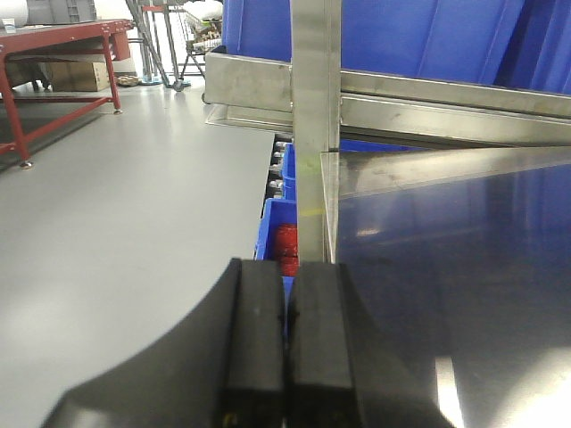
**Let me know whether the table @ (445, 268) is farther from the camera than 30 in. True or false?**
False.

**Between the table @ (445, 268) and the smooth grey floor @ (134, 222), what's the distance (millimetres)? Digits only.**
1674

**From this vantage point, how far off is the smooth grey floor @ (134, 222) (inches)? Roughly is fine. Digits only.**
73

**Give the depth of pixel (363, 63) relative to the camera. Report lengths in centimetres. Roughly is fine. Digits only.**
70

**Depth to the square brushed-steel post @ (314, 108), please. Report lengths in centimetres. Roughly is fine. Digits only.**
59

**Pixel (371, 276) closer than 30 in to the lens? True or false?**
True.

